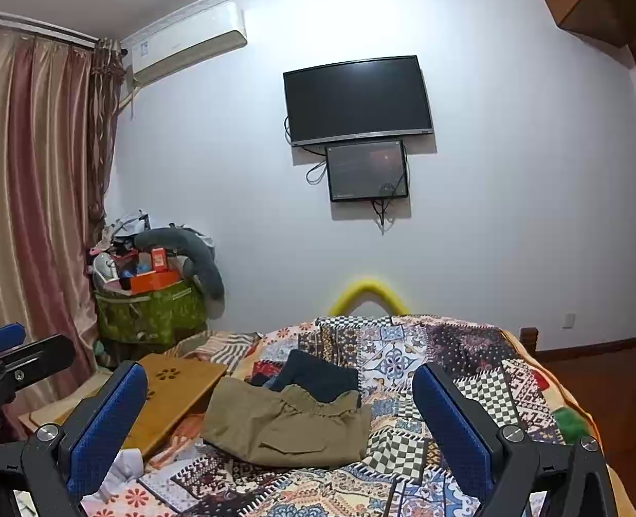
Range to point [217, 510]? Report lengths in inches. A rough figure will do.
~12 inches

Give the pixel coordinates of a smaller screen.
[365, 171]

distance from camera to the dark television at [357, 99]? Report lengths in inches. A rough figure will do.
~57 inches

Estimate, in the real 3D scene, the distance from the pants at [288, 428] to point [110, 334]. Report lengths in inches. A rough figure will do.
~62 inches

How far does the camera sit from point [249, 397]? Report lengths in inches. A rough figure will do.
~23 inches

